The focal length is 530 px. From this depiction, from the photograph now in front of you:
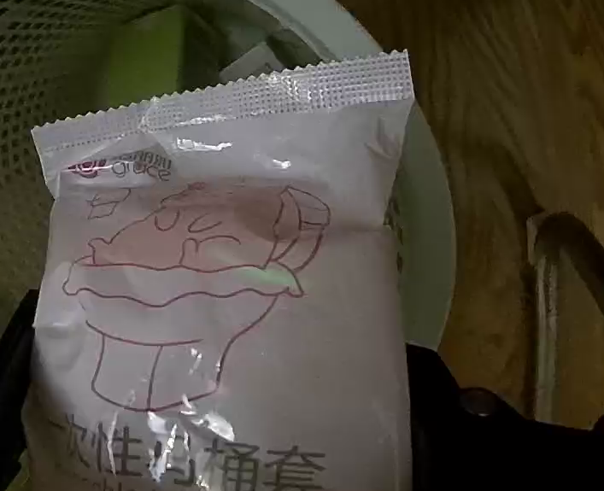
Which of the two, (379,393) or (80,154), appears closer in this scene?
(379,393)

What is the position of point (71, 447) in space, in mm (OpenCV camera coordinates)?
(-40, 39, 85)

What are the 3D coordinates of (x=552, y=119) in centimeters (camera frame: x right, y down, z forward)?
(22.7, -10.0, 41.9)

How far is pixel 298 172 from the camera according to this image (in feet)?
0.369

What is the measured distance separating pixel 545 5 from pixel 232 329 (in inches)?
16.47

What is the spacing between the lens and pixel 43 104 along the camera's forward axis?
0.294 metres

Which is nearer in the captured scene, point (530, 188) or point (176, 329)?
point (176, 329)

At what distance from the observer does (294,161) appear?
11.3cm

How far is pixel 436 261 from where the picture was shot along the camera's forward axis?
0.588ft

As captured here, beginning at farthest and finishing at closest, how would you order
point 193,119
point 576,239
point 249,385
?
point 576,239, point 193,119, point 249,385

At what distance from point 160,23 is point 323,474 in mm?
294

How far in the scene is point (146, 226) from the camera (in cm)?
10.1

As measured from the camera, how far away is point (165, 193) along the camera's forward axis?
111mm

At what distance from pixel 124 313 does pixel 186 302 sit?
0.46 inches

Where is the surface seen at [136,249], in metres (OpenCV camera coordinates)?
(-0.032, 0.001, 0.097)

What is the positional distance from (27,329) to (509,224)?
442 mm

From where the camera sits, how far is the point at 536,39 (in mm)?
388

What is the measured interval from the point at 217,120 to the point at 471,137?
1.156 feet

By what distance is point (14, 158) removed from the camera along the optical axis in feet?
0.926

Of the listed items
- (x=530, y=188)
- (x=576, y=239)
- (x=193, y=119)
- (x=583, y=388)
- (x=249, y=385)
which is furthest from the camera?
(x=583, y=388)

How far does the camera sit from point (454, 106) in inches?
16.05

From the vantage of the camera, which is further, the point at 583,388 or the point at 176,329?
the point at 583,388

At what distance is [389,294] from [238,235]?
31 mm
